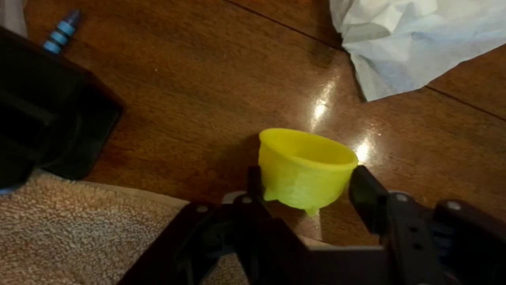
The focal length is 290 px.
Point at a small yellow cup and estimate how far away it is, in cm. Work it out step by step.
Position in the image: (304, 173)
Endpoints: (258, 156), (346, 186)
Apparent size = sqrt((346 - 258)^2 + (186 - 156)^2) = 93 px
Real size: about 4.9 cm
Distance = focal length * real size / apparent size = 290 * 4.9 / 93 = 15.3 cm
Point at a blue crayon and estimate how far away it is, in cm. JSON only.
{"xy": [60, 35], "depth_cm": 17.2}
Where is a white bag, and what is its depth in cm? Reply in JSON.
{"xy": [415, 47], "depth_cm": 21.0}
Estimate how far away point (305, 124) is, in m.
0.207
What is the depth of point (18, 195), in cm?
16.7
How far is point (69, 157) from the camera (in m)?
0.167
